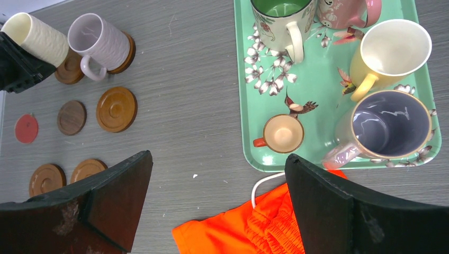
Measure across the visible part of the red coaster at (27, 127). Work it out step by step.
True size ~ 7.9 cm
Edge pixels: (23, 143), (29, 114)
Size in the image = sqrt((29 - 23)**2 + (143 - 114)**2) = 30 px
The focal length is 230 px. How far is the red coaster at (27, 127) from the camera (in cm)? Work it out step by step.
Distance = focal length * true size / size in the image = 230 * 7.9 / 30 = 60.6 cm
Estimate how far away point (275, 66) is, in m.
0.447
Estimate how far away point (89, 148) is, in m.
0.550
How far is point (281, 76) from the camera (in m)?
0.441
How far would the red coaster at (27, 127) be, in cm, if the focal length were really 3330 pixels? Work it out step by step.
Distance = focal length * true size / size in the image = 3330 * 7.9 / 30 = 876.9 cm
